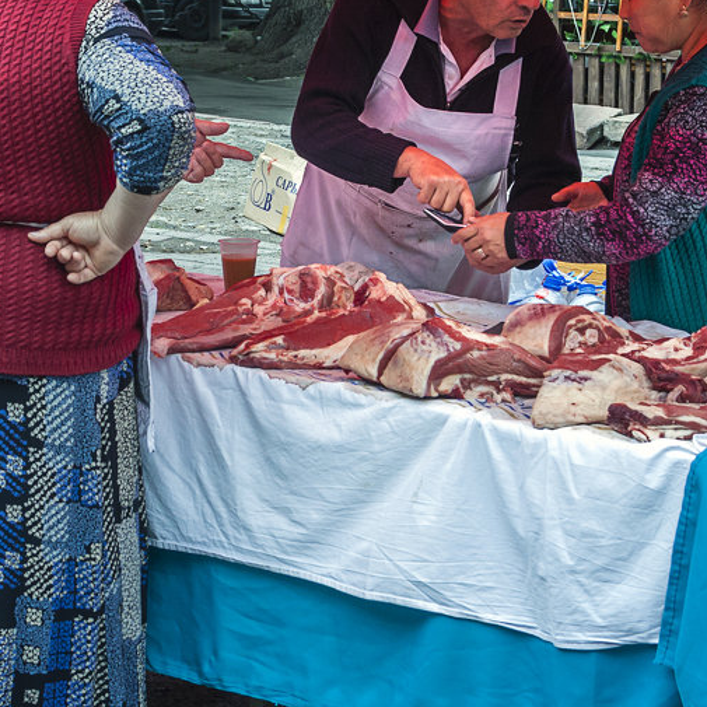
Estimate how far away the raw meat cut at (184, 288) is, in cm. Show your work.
Edge pixels: (146, 263), (215, 294)
True size ~ 16.9 cm
Apparent size = sqrt((215 - 146)**2 + (294 - 263)**2) = 76 px
Focal length ~ 1620 px
Distance = focal length * true size / apparent size = 1620 * 16.9 / 76 = 360.2 cm
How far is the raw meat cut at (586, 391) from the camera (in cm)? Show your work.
Edge pixels: (532, 407), (658, 392)
True size ~ 21.2 cm
Apparent size = sqrt((658 - 532)**2 + (407 - 392)**2) = 127 px
Distance = focal length * true size / apparent size = 1620 * 21.2 / 127 = 270.4 cm
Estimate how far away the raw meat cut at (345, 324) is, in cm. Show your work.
Edge pixels: (245, 365), (399, 283)
True size ~ 33.7 cm
Apparent size = sqrt((399 - 245)**2 + (365 - 283)**2) = 174 px
Distance = focal length * true size / apparent size = 1620 * 33.7 / 174 = 313.8 cm
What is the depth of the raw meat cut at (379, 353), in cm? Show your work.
Edge pixels: (410, 319), (363, 379)
True size ~ 13.8 cm
Apparent size = sqrt((410 - 363)**2 + (379 - 319)**2) = 76 px
Distance = focal length * true size / apparent size = 1620 * 13.8 / 76 = 294.2 cm
